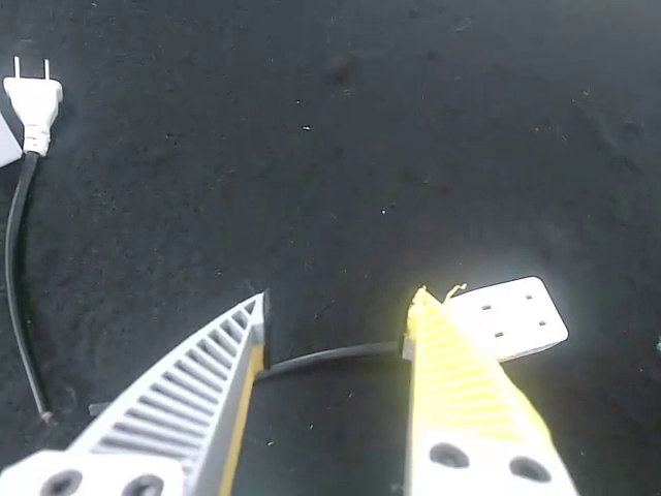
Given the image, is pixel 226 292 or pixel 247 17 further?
pixel 247 17

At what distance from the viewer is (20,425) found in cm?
16.3

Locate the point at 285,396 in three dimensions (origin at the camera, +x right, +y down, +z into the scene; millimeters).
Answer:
(-13, 60, 183)

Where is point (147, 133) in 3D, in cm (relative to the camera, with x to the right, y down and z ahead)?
(-8.8, -5.5, 24.1)

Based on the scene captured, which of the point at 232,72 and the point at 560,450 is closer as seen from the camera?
the point at 560,450

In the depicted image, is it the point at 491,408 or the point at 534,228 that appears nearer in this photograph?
the point at 491,408

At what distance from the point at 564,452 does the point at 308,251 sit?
0.133 m

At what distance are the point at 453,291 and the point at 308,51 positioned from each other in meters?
0.178

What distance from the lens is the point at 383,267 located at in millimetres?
221

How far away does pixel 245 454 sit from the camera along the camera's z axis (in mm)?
170

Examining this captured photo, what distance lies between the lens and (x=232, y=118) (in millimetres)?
257

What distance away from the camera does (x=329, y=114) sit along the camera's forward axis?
27.1cm

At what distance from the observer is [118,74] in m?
0.260

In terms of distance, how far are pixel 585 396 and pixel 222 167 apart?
0.195 m

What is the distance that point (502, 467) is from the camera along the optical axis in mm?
73

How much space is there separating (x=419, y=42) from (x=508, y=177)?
11.9 centimetres

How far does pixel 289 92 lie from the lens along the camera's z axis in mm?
275
